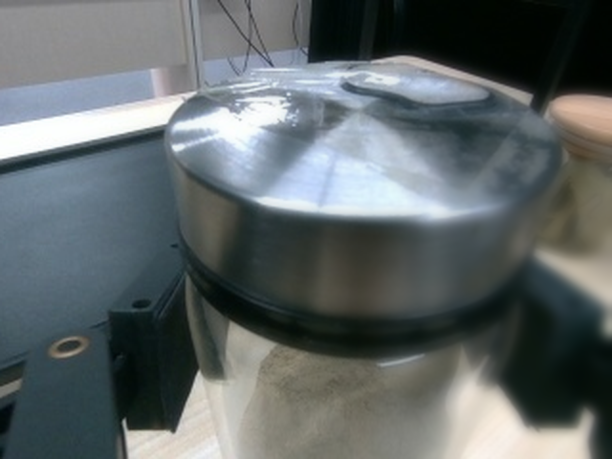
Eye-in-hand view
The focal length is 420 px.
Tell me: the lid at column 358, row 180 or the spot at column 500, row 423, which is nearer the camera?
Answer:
the lid at column 358, row 180
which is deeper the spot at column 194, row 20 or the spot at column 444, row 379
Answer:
the spot at column 194, row 20
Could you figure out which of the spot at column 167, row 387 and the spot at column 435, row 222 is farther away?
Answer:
the spot at column 167, row 387
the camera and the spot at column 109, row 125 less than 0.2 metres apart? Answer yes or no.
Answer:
no
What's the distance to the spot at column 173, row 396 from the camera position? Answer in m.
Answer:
around 0.074 metres
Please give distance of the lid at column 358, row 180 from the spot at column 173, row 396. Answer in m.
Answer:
around 0.054 metres
